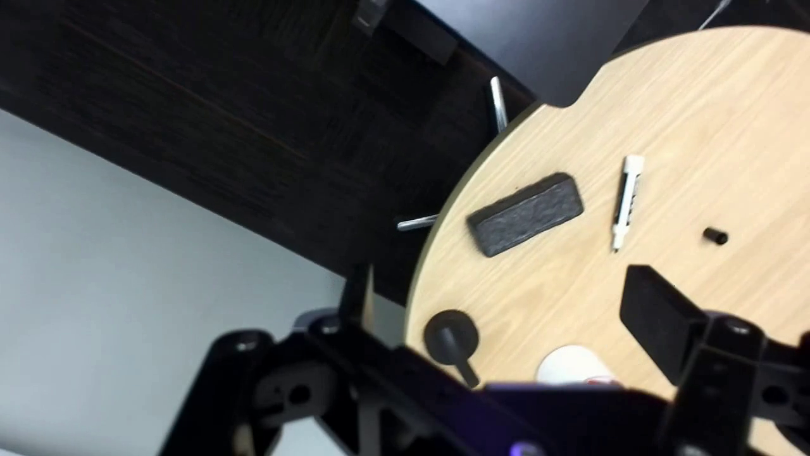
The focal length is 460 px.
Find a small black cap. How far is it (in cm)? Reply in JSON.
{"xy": [715, 235], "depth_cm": 57.7}
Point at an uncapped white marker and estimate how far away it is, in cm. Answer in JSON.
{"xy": [626, 197], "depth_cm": 54.2}
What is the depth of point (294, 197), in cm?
127.7
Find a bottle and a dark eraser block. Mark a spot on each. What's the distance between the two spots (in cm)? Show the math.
Bottle: at (569, 365), depth ~ 59.3 cm
Dark eraser block: at (528, 216), depth ~ 52.0 cm
Difference in the image plane ~ 20.1 cm
Depth difference = 59.3 - 52.0 = 7.3 cm
Straight-line distance = sqrt(difference in the image plane**2 + depth difference**2) = sqrt(20.1**2 + 7.3**2) = 21.4 cm
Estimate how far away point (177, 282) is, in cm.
81.3
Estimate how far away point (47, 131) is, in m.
1.035
